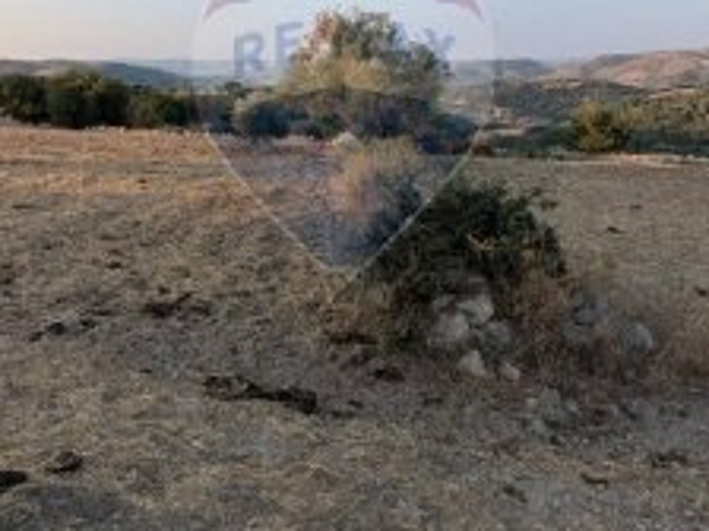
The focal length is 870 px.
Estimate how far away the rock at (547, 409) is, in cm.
496.1
